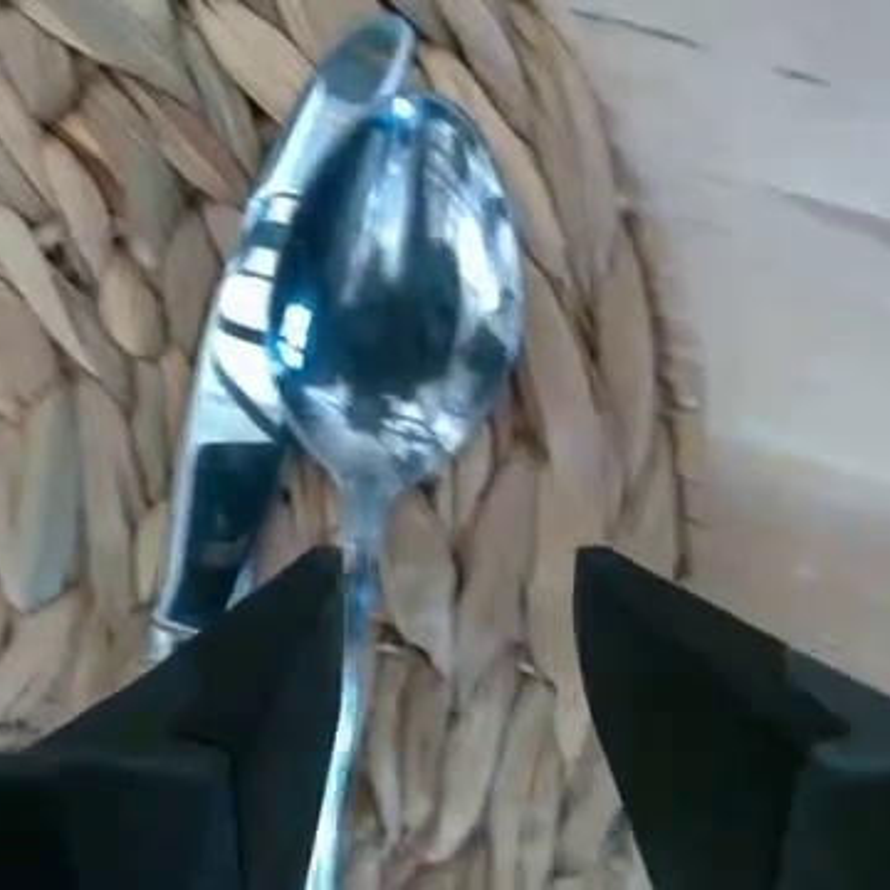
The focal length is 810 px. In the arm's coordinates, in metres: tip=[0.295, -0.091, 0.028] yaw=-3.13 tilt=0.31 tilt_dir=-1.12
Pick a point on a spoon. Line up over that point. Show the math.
Spoon: pixel (391, 342)
Going straight down, the gripper lands at: (479, 540)
Error right in the picture ≈ -0.013 m
Error up in the picture ≈ 0.033 m
Picture right, in the arm's axes = (cos(yaw), sin(yaw)) = (cos(-3.13), sin(-3.13)) = (-1.000, -0.012)
Picture up, in the arm's axes = (-sin(yaw), cos(yaw)) = (0.012, -1.000)
Move = error right × picture right + error up × picture up = -0.013 × (-1.000, -0.012) + 0.033 × (0.012, -1.000) = (0.013, -0.033) m
Goal = tip + move = (0.295, -0.091) + (0.013, -0.033) = (0.308, -0.124) m
Length of the move = √(0.013² + (-0.033)²) = 0.035 m
Already lined up (within 0.02 m)? 0.035 ≥ 0.02, so no
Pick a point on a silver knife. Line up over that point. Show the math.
Silver knife: pixel (233, 443)
Going straight down, the gripper lands at: (479, 540)
Error right in the picture ≈ -0.042 m
Error up in the picture ≈ 0.016 m
Picture right, in the arm's axes = (cos(yaw), sin(yaw)) = (cos(-3.13), sin(-3.13)) = (-1.000, -0.012)
Picture up, in the arm's axes = (-sin(yaw), cos(yaw)) = (0.012, -1.000)
Move = error right × picture right + error up × picture up = -0.042 × (-1.000, -0.012) + 0.016 × (0.012, -1.000) = (0.042, -0.015) m
Goal = tip + move = (0.295, -0.091) + (0.042, -0.015) = (0.337, -0.106) m
Length of the move = √(0.042² + (-0.015)²) = 0.045 m
Already lined up (within 0.02 m)? 0.045 ≥ 0.02, so no
